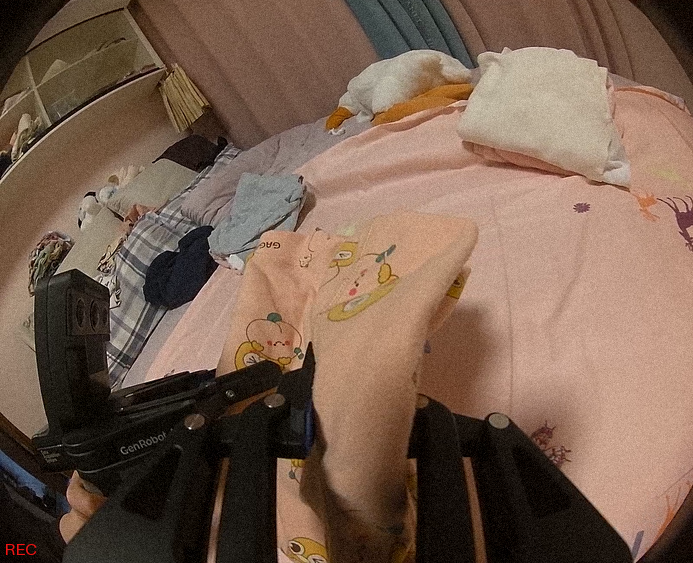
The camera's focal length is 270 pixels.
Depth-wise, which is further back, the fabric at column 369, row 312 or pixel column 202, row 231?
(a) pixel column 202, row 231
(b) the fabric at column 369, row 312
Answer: a
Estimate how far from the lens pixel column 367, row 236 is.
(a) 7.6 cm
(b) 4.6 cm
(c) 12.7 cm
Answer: c
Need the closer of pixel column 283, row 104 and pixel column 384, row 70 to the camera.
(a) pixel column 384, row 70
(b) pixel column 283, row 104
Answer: a
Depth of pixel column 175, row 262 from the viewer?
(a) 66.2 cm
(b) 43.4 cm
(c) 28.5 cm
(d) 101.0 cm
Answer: a
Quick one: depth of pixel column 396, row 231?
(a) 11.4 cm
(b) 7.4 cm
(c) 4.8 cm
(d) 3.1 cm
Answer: a
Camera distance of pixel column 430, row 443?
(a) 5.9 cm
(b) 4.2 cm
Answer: a
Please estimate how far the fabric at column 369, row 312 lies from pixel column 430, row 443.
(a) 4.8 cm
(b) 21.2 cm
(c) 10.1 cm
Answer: a
